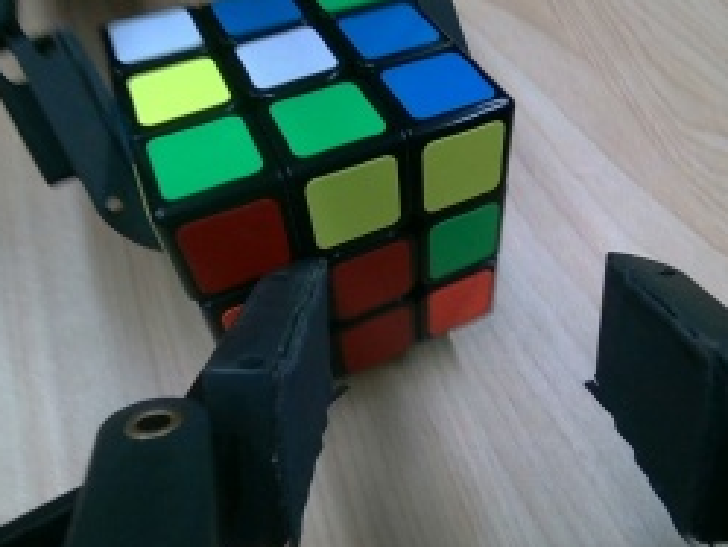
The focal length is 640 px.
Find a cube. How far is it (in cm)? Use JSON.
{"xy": [305, 127], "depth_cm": 8.2}
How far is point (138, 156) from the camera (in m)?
0.079
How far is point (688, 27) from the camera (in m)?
0.221
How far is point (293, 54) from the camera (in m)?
0.092
